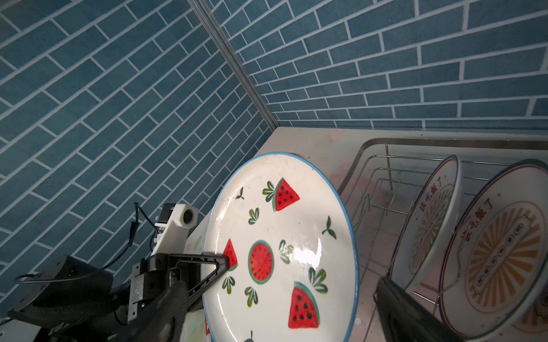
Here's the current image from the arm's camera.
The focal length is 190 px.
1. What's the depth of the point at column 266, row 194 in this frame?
20.6 cm from the camera.
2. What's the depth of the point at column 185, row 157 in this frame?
67.6 cm from the camera.
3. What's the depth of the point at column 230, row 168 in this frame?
79.9 cm from the camera.
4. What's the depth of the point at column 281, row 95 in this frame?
71.7 cm from the camera.
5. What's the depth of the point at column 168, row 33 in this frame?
58.4 cm from the camera.
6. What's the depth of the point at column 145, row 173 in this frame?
60.8 cm from the camera.
